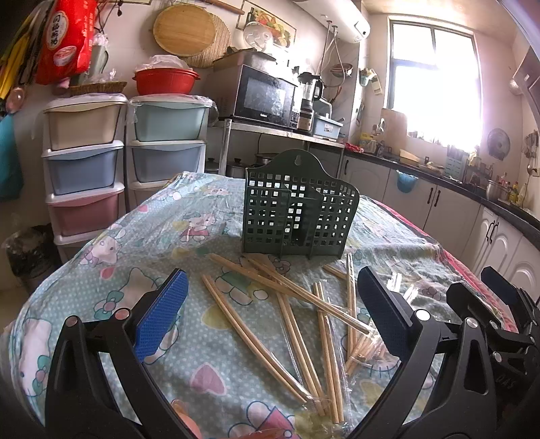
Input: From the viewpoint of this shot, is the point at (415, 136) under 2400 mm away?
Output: yes
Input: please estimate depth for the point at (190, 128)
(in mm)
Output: approx. 744 mm
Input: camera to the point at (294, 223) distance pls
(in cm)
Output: approx. 31.1 cm
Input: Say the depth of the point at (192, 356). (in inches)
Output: approx. 5.4 in
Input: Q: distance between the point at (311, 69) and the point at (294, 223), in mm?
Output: approx. 1822 mm
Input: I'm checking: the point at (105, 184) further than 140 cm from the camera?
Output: no
